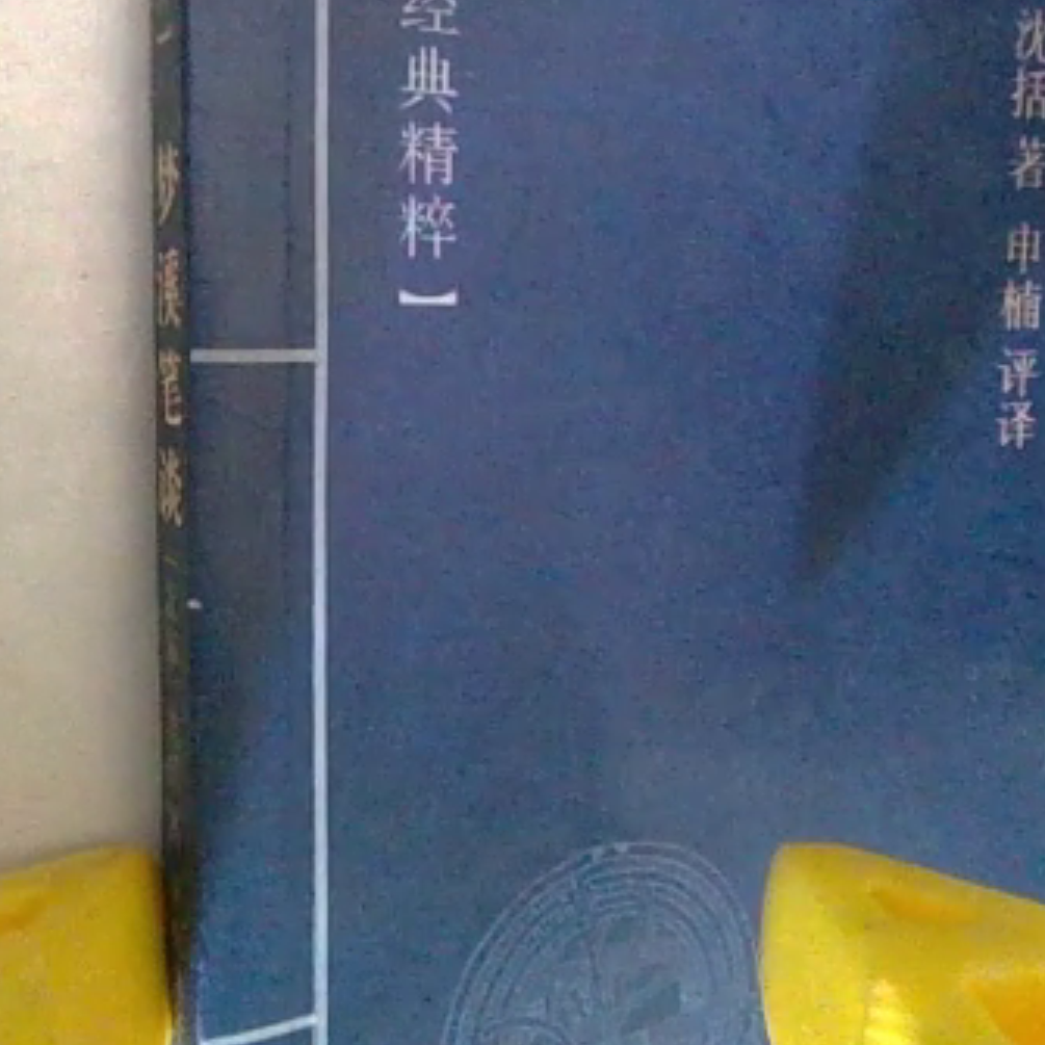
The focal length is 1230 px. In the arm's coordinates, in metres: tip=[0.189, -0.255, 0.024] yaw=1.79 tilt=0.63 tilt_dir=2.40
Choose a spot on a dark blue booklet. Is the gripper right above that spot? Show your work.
Dark blue booklet: at (784, 182)
Going straight down, the gripper lands at: (462, 910)
Error right in the image ≈ 0.028 m
Error up in the image ≈ 0.055 m
Image right, in the arm's axes = (cos(yaw), sin(yaw)) = (cos(1.79), sin(1.79)) = (-0.217, 0.976)
Image up, in the arm's axes = (-sin(yaw), cos(yaw)) = (-0.976, -0.217)
Move = error right × image right + error up × image up = 0.028 × (-0.217, 0.976) + 0.055 × (-0.976, -0.217) = (-0.060, 0.015) m
Target = tip + move = (0.189, -0.255) + (-0.060, 0.015) = (0.129, -0.240) m
Length of the move = √((-0.060)² + 0.015²) = 0.062 m
Lined up (within 0.02 m)? 0.062 ≥ 0.02, so no
